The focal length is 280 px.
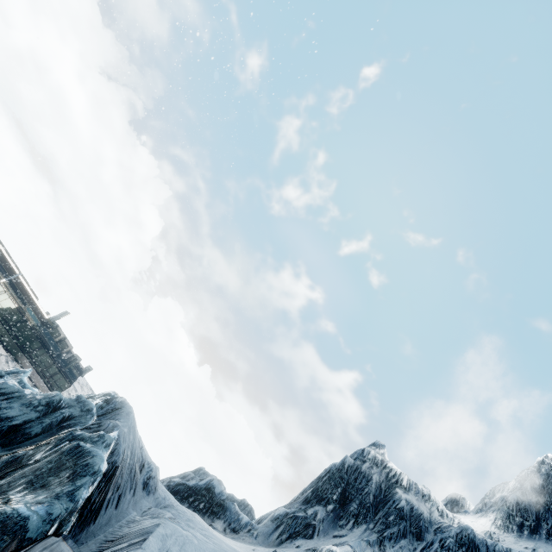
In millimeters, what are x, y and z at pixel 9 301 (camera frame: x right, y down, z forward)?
(-28895, 2754, 29875)

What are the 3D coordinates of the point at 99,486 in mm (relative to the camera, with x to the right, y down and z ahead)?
(-4461, 5334, 6980)

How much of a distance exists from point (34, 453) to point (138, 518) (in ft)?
14.3

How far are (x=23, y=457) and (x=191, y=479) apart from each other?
40285 millimetres

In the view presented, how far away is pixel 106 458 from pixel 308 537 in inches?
602

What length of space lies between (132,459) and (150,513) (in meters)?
1.83

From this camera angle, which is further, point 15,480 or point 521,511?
point 521,511

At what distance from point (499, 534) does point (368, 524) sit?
9305 mm

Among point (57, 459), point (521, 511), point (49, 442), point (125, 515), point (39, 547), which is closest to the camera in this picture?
point (39, 547)

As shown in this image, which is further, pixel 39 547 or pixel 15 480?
pixel 15 480

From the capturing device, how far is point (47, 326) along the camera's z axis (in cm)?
3412

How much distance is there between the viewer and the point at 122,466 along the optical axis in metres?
8.12

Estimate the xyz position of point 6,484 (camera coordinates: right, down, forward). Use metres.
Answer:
(-5.08, 3.92, 5.20)

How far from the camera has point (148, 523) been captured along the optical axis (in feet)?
25.4

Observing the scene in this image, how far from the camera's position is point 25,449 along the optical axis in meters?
6.16

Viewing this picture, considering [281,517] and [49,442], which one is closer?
[49,442]

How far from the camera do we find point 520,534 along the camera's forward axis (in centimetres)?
1820

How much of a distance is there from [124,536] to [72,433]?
10.1ft

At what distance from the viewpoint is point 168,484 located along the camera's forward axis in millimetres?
16891

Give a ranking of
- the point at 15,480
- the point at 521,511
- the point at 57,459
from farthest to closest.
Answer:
the point at 521,511 → the point at 57,459 → the point at 15,480

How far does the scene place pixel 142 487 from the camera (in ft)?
32.4

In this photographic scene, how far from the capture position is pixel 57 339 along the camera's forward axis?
113 feet

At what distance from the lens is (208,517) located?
1611cm
